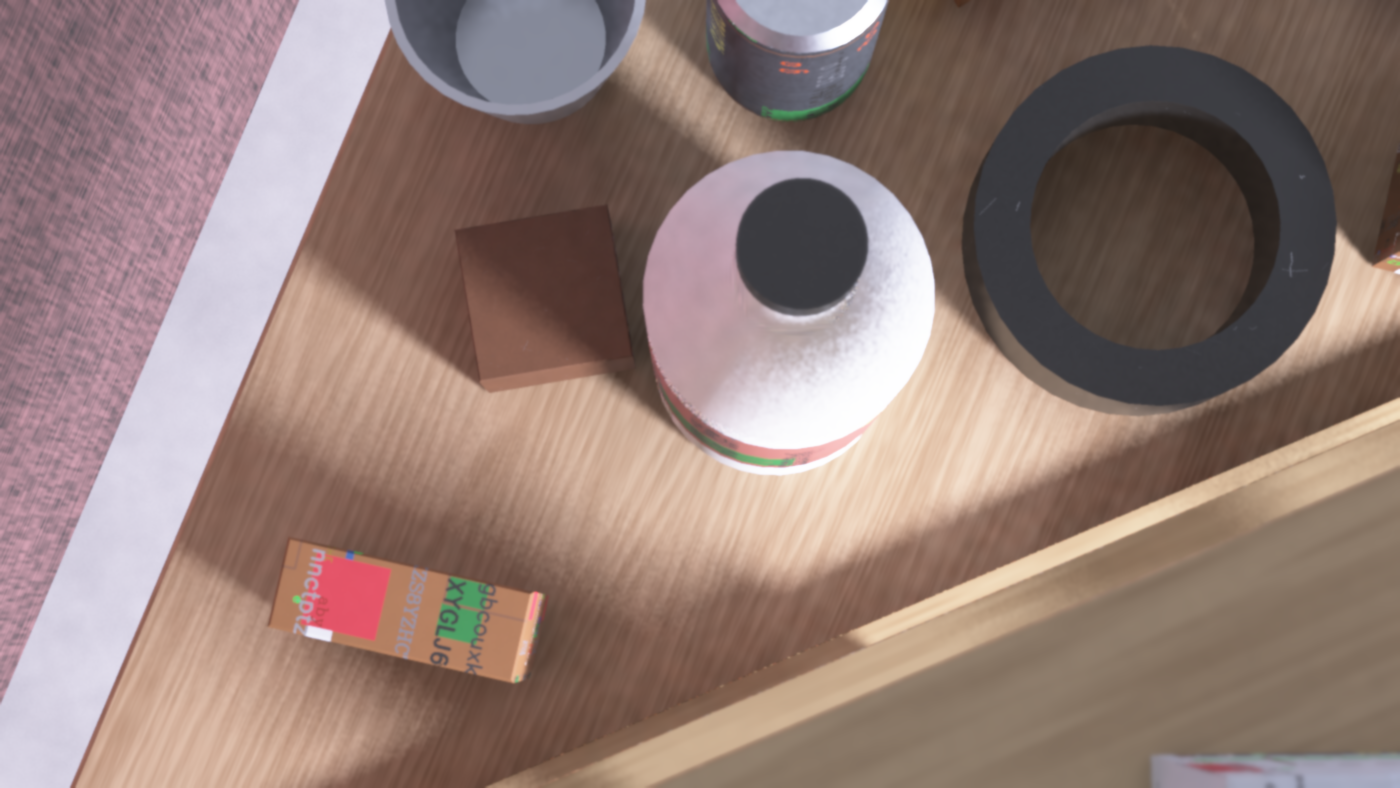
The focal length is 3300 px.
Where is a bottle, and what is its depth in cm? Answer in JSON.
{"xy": [785, 309], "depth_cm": 74.9}
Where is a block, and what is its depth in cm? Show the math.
Pixel: (545, 299)
Edges: (531, 217), (558, 381)
Apparent span = √((558 − 531)² + (381 − 217)²) = 166 px
True span ≈ 5.2 cm
Distance = focal length × true span ÷ apparent span = 3300 × 5.2 ÷ 166 = 103.4 cm
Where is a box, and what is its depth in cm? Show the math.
Pixel: (407, 611)
Edges: (397, 656), (418, 566)
Apparent span = √((418 − 397)² + (656 − 566)²) = 92 px
True span ≈ 2.6 cm
Distance = focal length × true span ÷ apparent span = 3300 × 2.6 ÷ 92 = 93.3 cm
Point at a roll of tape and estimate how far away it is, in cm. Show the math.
Pixel: (1251, 156)
Edges: (978, 313), (1315, 145)
Apparent span = √((1315 − 978)² + (313 − 145)²) = 377 px
True span ≈ 11.4 cm
Distance = focal length × true span ÷ apparent span = 3300 × 11.4 ÷ 377 = 99.8 cm
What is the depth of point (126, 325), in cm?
187.3
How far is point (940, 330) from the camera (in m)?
1.046
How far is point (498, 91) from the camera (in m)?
1.048
